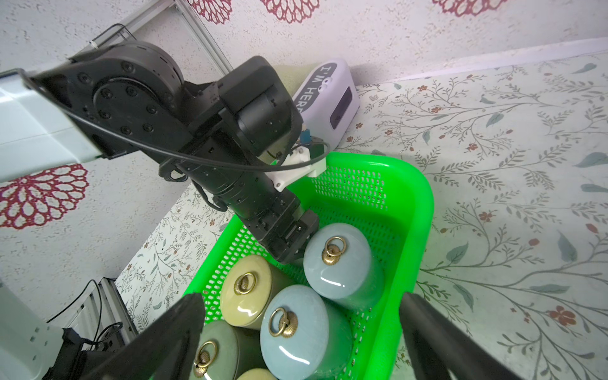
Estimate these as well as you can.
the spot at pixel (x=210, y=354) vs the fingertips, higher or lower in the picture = Lower.
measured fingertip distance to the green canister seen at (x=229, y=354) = 20.1 cm.
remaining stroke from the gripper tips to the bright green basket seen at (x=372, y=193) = 22.0 cm.
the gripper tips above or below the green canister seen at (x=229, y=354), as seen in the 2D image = Above.
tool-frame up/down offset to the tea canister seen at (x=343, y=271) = Down 8.7 cm.
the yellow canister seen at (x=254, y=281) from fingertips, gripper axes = Left 5.9 cm, down 12.6 cm, forward 12.1 cm.
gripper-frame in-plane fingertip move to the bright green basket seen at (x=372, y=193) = Right 10.4 cm, down 6.4 cm.
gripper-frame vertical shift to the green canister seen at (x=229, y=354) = Down 17.1 cm.
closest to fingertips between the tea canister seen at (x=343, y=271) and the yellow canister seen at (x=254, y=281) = The tea canister.
